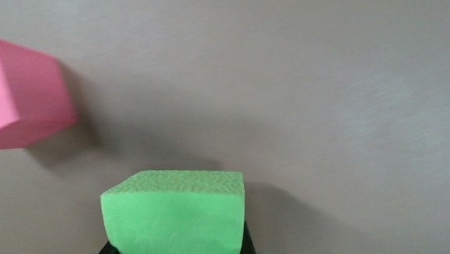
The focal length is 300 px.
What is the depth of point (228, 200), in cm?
12.1
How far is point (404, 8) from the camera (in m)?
0.183
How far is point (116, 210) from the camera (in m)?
0.126
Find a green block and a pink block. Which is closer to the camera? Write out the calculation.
Green block: at (174, 224), depth ≈ 12.4 cm
Pink block: at (12, 101), depth ≈ 18.9 cm
Compare the depths: 12.4 < 18.9
Answer: green block
